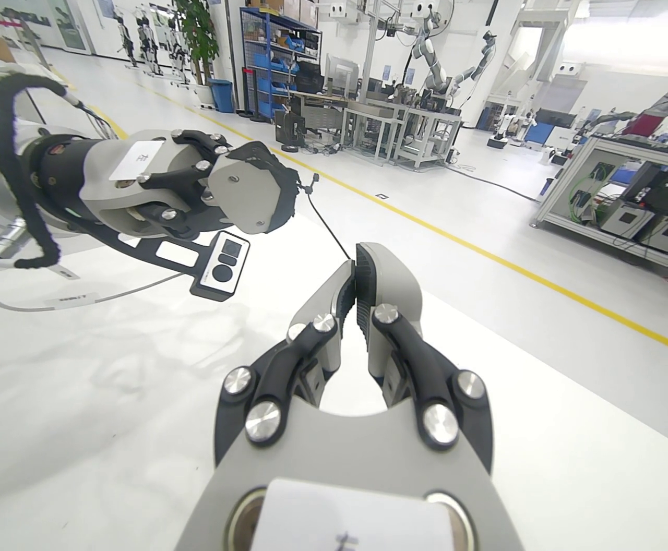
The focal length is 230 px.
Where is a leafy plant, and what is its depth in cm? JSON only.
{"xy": [198, 31], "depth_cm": 385.7}
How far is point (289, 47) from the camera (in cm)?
396.1
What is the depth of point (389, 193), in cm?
277.0
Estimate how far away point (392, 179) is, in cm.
314.4
